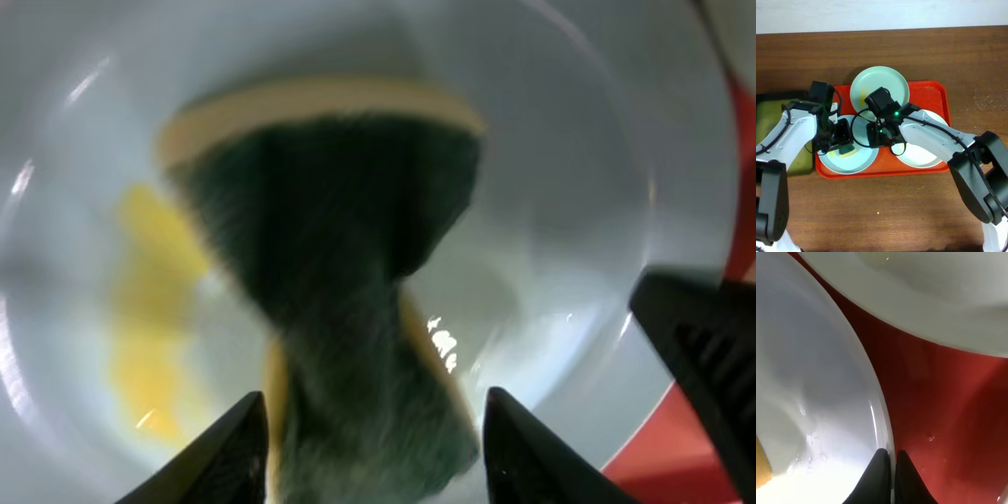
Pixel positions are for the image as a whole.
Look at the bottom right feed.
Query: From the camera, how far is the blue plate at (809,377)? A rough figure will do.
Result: Roughly 10 centimetres from the viewpoint.
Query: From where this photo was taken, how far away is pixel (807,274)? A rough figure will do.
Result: The camera is 9 centimetres from pixel (807,274).
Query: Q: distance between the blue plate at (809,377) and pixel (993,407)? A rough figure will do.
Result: That's roughly 8 centimetres.
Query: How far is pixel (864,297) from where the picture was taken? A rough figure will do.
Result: Around 9 centimetres.
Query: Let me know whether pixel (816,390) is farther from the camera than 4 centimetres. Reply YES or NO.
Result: YES
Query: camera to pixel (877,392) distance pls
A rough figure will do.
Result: It's 10 centimetres away.
